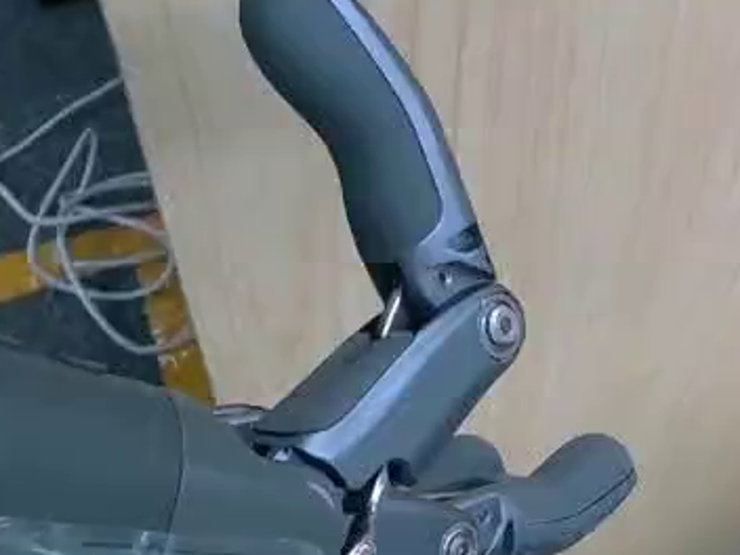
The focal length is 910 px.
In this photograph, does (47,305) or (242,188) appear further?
(47,305)

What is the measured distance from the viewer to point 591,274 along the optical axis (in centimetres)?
33.1

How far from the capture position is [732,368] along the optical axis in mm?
425

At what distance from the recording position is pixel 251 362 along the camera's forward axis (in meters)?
0.29

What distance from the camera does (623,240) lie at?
1.054 ft

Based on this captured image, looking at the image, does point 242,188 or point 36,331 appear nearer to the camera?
point 242,188

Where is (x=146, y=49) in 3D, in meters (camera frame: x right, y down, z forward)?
(-0.051, -0.053, 0.211)

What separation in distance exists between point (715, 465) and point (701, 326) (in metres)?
0.15

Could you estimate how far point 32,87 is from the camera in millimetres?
987

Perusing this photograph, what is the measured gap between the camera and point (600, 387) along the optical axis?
392mm

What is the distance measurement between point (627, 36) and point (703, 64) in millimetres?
34

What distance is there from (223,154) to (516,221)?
0.342ft

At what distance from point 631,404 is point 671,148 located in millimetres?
159

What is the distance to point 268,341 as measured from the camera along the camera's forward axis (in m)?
0.29

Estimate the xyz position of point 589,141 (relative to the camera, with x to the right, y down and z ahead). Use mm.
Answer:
(69, -43, 279)

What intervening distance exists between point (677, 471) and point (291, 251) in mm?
315

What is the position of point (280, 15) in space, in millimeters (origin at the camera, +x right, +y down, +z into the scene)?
(-10, -31, 107)

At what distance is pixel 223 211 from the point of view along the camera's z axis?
0.25 meters

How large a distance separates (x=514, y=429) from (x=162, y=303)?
48.4 centimetres

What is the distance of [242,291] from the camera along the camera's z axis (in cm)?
27.1
